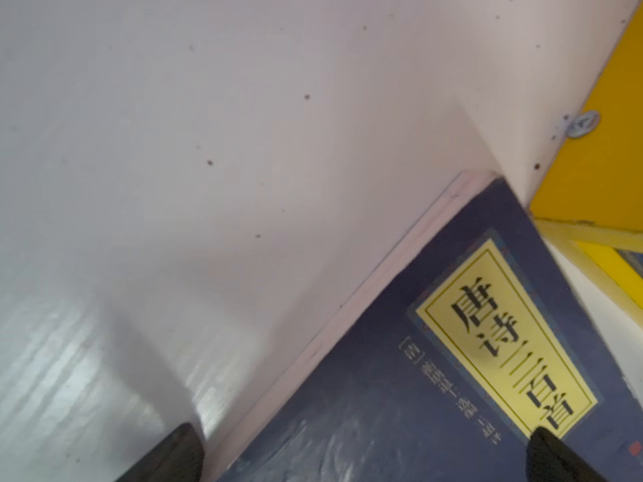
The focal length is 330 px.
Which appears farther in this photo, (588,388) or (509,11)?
(588,388)

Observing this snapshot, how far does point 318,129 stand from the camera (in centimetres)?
9.0

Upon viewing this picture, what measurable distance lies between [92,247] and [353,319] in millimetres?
65

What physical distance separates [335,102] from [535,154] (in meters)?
0.070

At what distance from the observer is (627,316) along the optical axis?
0.128m

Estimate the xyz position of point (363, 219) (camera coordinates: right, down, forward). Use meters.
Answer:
(0.013, -0.006, 0.095)

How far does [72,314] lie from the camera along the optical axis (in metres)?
0.084

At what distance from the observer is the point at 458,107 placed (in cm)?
9.7

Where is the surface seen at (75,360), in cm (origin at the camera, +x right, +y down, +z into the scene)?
(-5.7, 2.6, 8.6)

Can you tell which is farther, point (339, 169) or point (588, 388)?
point (588, 388)

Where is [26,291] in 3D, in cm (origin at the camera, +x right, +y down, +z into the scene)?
(-6.4, 1.0, 8.2)

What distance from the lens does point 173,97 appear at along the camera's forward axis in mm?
82

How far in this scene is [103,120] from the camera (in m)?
0.080

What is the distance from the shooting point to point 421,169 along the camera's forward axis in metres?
0.097

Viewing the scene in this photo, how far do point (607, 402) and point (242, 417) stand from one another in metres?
0.142

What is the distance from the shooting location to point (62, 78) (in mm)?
77

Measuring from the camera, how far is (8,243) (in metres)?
0.080

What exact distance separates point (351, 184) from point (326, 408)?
0.199ft

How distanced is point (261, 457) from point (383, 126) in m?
0.093

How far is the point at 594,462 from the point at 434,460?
8.2cm
